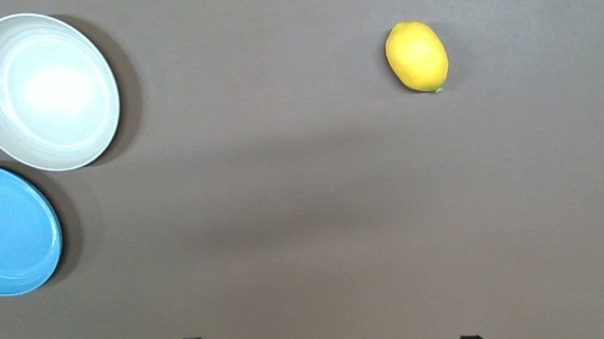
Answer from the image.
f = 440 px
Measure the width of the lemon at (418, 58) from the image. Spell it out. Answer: seven centimetres
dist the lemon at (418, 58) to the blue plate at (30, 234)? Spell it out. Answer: fifty-nine centimetres
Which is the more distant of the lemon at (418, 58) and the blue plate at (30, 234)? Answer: the blue plate
